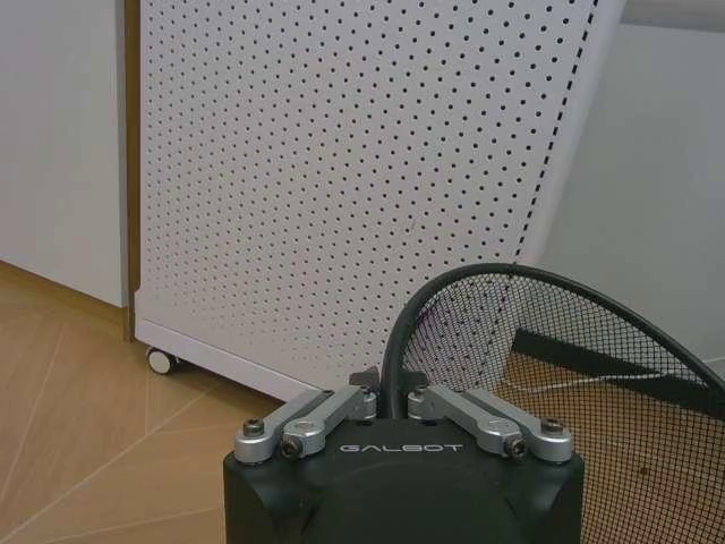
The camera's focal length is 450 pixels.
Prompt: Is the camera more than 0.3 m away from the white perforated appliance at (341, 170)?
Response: Yes

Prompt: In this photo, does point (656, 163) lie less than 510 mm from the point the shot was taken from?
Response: No

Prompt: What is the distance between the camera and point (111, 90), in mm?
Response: 653 mm

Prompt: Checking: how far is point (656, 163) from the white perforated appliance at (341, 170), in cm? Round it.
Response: 68 cm

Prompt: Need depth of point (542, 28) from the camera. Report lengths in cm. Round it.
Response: 41 cm

